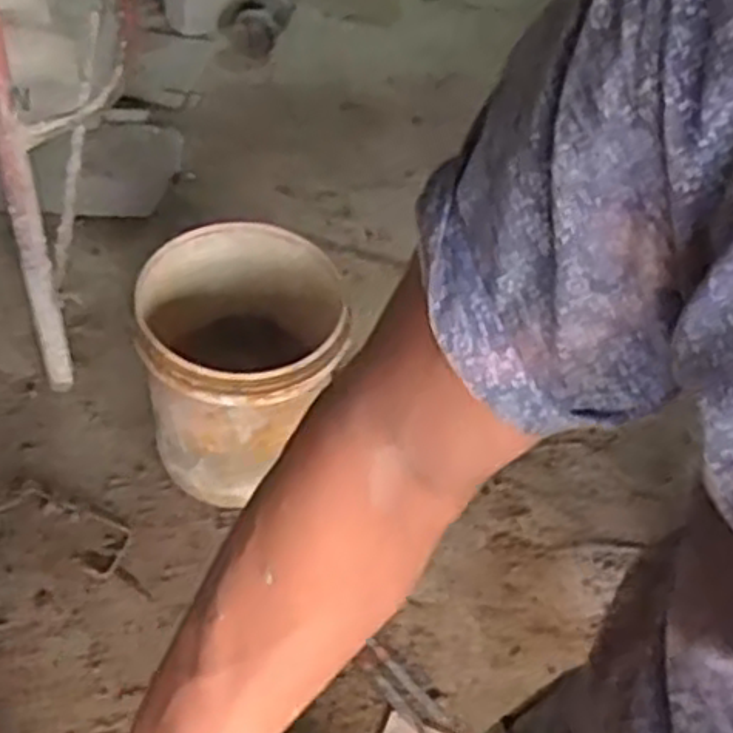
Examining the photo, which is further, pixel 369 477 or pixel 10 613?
pixel 10 613

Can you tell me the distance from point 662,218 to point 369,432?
0.527 ft

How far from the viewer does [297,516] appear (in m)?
0.41

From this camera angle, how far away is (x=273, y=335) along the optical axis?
162.8cm

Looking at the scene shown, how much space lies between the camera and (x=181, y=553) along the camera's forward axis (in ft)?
4.89

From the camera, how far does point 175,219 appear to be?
201.8 cm

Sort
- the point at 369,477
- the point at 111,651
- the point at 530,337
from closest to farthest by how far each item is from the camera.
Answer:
the point at 530,337 → the point at 369,477 → the point at 111,651

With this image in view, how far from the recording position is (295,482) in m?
0.41

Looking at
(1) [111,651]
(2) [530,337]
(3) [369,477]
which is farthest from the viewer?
(1) [111,651]

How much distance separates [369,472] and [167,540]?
3.817ft

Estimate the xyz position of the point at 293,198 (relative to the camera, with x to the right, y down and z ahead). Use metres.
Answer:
(-0.159, -0.355, 2.045)

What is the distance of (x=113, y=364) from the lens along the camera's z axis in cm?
175.4

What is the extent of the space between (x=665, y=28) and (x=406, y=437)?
0.636 ft

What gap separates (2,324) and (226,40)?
952 mm

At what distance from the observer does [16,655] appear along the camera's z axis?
137.1cm

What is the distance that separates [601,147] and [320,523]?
0.689 feet

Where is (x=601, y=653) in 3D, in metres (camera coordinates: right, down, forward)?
(0.110, 0.138, 0.492)

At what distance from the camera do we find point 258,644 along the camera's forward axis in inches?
16.92

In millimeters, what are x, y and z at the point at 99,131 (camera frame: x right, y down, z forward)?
(-540, -473, 1897)

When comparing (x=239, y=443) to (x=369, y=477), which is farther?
(x=239, y=443)

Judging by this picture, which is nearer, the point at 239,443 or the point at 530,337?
the point at 530,337

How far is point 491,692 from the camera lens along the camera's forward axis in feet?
4.66

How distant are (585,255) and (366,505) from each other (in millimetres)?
163
